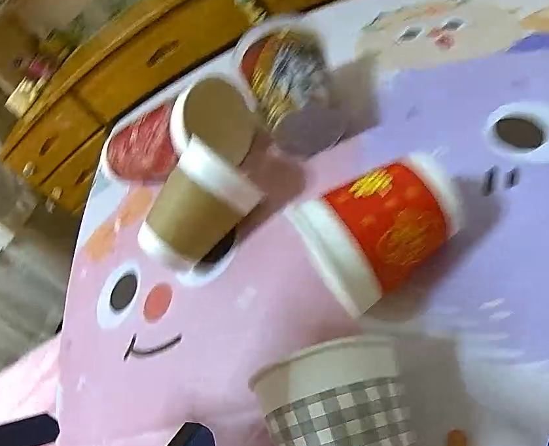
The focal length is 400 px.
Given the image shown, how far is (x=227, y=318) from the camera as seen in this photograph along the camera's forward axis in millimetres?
332

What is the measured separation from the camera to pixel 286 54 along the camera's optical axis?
39.2 cm

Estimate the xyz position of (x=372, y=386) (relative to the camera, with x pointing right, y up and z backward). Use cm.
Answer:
(4.8, -8.2, -18.4)

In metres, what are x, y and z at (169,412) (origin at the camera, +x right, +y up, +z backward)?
(-0.098, -0.156, -0.310)

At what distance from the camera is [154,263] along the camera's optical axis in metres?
0.430

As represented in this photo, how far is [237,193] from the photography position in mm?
357

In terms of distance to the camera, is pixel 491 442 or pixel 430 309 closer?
pixel 491 442

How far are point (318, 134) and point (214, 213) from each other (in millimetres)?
123

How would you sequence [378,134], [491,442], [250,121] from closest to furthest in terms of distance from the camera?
[491,442], [378,134], [250,121]

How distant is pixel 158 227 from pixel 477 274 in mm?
281

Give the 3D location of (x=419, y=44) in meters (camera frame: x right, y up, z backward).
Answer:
(0.162, 0.229, -0.439)

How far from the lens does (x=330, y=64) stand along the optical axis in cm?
48.8

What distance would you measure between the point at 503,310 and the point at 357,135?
22.3cm

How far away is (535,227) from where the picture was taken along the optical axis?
0.256 m

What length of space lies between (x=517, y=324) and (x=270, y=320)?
0.188m

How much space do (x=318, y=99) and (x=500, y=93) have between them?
182 mm

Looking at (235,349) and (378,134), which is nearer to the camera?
(235,349)

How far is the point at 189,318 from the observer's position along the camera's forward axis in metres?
0.352

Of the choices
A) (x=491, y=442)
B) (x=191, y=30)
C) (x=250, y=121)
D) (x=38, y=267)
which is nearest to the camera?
(x=491, y=442)

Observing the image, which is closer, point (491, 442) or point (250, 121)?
point (491, 442)

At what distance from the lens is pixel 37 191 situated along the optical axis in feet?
5.225

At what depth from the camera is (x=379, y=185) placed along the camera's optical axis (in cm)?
24.4

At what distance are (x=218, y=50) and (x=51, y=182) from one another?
926 mm
